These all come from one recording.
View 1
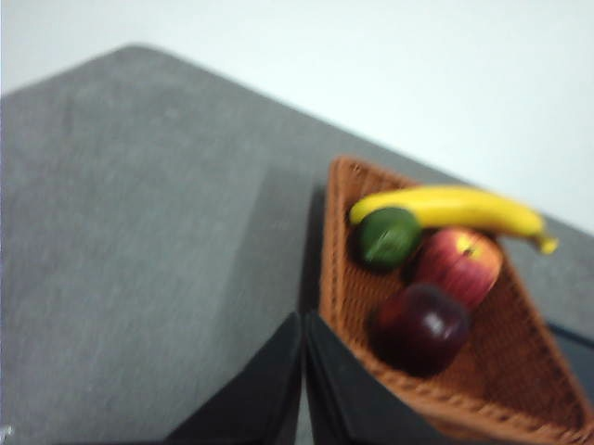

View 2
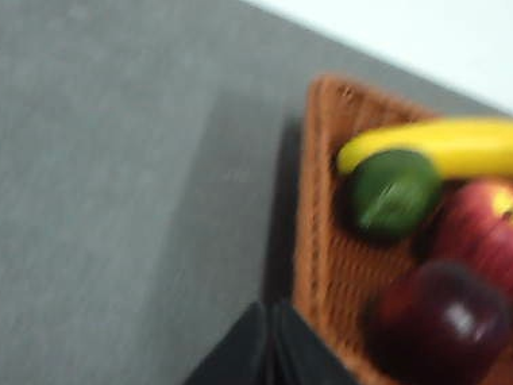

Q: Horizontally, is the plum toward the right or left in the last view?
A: Right.
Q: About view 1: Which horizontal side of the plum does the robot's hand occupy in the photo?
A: Left.
